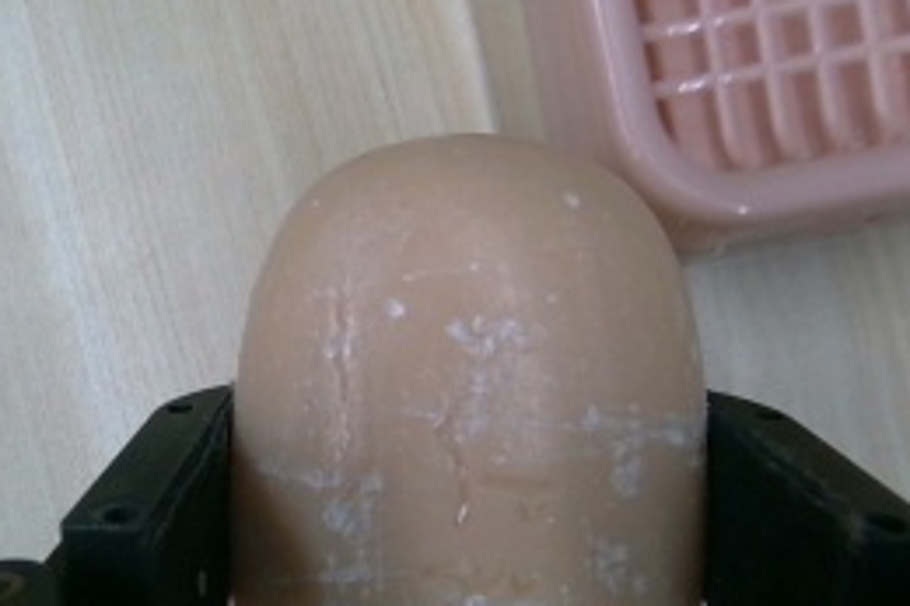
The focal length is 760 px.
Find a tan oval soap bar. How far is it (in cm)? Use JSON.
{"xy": [467, 408], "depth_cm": 7.2}
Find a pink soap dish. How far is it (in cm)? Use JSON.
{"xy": [803, 92], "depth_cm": 12.7}
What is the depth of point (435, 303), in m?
0.073
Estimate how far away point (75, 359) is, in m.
0.149
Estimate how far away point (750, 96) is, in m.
0.127
